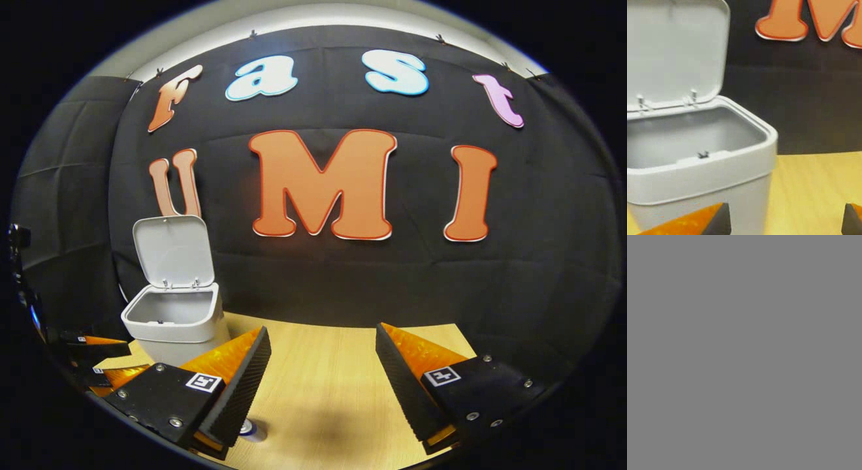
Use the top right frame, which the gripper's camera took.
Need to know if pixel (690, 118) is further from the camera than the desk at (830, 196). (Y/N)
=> N.
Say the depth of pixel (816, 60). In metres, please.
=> 0.576
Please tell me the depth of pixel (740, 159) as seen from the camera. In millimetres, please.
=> 271
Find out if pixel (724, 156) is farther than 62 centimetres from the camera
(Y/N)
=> N.
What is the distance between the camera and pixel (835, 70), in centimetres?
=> 59.0
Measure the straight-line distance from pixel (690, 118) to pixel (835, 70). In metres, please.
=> 0.395
